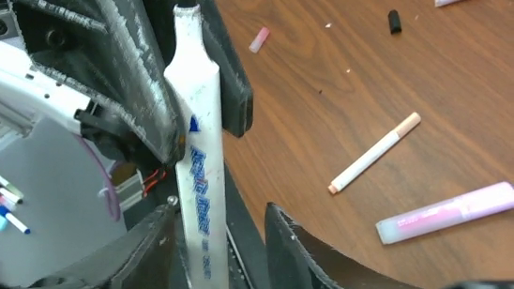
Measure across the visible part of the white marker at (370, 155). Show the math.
Real span ≈ 12.3 cm
Endpoints: (330, 190), (419, 115)
Span in the image = √((419 - 330)² + (190 - 115)²) = 116 px
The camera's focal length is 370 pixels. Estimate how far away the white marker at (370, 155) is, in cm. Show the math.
Depth = focal length · real span / span in the image = 370 · 12.3 / 116 = 39.2 cm
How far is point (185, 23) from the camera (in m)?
0.087
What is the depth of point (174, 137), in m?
0.086
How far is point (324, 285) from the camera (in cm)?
6.8
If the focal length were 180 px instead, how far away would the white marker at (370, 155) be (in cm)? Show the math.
Depth = focal length · real span / span in the image = 180 · 12.3 / 116 = 19.1 cm
